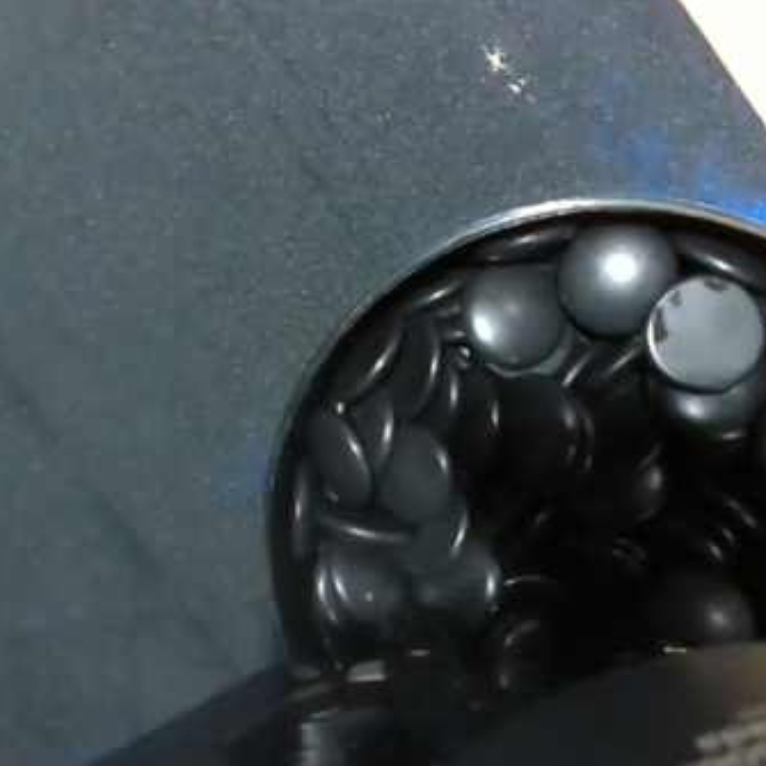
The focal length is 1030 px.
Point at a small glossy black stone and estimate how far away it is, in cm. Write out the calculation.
Pixel: (337, 451)
Opposite edges: (317, 412), (363, 504)
Size in the image = sqrt((363 - 317)**2 + (504 - 412)**2) = 103 px
Physical size ~ 2.1 cm
Distance = focal length * physical size / size in the image = 1030 * 2.1 / 103 = 21.0 cm
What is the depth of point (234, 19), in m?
0.239
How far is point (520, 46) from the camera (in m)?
0.231
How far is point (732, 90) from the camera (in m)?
0.225
